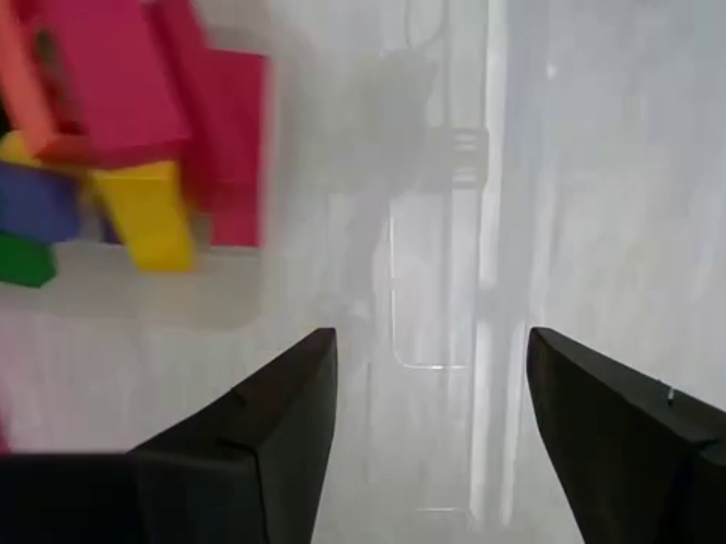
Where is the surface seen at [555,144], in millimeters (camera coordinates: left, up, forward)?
(-92, 61, 235)

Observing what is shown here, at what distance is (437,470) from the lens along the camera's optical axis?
0.968 ft

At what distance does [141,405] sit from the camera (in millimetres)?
286

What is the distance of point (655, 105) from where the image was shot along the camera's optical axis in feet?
0.75

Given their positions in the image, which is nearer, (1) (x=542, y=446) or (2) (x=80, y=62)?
(2) (x=80, y=62)

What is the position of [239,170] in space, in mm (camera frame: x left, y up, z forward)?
(43, 35, 174)

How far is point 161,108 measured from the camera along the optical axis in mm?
166

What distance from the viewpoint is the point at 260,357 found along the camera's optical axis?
10.82 inches

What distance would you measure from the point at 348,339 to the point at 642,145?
175 millimetres

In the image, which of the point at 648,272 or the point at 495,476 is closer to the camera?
the point at 648,272

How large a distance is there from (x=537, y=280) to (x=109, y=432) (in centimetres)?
25.8

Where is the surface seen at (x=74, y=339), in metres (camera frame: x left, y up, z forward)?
(0.158, -0.037, 0.275)

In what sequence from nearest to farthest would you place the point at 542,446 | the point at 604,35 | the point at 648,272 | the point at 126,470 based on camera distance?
the point at 126,470, the point at 604,35, the point at 648,272, the point at 542,446

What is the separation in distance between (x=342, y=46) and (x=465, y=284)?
130 mm

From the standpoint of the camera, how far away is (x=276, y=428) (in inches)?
2.60

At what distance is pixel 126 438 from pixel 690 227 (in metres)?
0.33

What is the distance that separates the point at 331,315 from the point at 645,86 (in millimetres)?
188

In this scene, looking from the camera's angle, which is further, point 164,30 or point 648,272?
point 648,272

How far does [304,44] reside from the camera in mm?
225

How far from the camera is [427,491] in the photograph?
30.0 cm

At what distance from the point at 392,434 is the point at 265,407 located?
0.762 feet

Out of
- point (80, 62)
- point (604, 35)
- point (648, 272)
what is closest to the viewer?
point (80, 62)

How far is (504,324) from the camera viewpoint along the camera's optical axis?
0.27 meters
